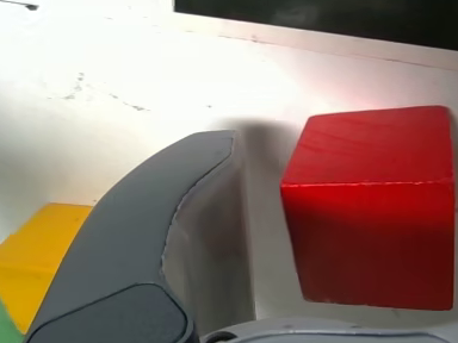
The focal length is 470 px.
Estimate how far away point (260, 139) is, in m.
0.15
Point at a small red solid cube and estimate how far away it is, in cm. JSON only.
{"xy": [371, 205], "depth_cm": 10.6}
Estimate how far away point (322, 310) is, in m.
0.18
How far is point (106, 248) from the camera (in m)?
0.09
